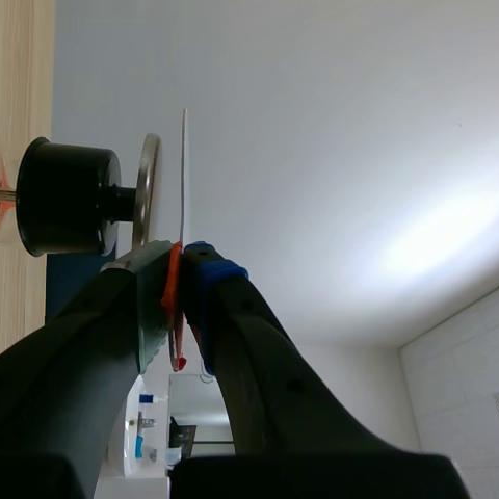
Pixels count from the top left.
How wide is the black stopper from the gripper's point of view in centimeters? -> 3.5 centimeters.
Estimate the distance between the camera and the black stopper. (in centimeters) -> 12.2 centimeters.
